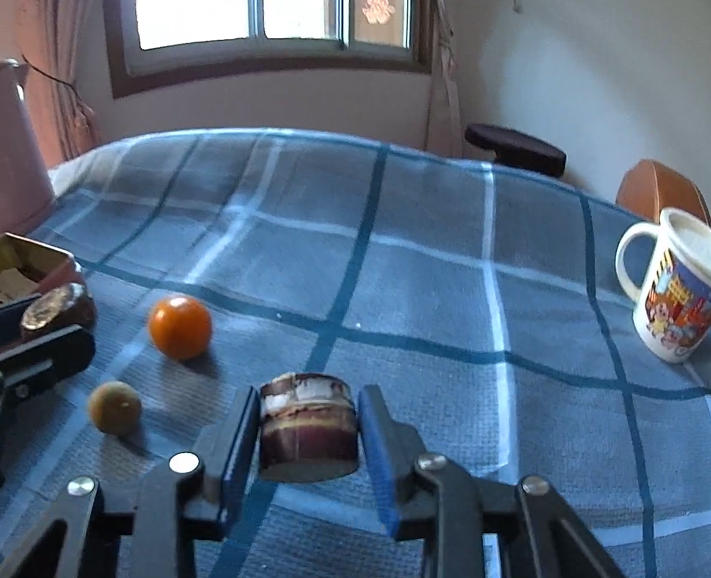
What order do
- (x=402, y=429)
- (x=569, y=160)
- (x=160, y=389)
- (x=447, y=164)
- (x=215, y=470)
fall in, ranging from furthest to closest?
1. (x=569, y=160)
2. (x=447, y=164)
3. (x=160, y=389)
4. (x=402, y=429)
5. (x=215, y=470)

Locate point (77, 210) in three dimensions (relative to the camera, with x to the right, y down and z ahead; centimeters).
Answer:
(-31.4, -9.7, 30.6)

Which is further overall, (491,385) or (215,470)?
(491,385)

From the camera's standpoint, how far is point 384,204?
0.30m

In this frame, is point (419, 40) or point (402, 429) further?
point (419, 40)

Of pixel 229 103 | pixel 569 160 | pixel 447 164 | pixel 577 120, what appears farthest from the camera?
pixel 569 160

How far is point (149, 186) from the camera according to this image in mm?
321

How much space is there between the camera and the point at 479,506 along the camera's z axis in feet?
0.21

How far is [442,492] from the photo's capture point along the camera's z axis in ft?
0.22

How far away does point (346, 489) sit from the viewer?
0.13 meters

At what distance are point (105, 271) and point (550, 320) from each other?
1.132 feet

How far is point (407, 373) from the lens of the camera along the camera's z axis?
183 millimetres

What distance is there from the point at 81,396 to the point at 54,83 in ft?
3.29

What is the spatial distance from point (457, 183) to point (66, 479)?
35.0 centimetres

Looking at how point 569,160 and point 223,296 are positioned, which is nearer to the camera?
point 223,296

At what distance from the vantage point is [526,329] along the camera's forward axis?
0.22m

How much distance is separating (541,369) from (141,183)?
405 millimetres

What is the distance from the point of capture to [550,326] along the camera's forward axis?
0.734 feet

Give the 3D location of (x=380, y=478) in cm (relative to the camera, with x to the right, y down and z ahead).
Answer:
(0.8, 4.6, 7.8)

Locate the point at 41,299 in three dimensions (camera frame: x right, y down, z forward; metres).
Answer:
(-0.133, 0.003, 0.107)

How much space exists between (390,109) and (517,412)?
2038 millimetres

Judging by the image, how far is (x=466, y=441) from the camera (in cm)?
15.0

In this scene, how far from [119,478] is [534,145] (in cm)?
216.3
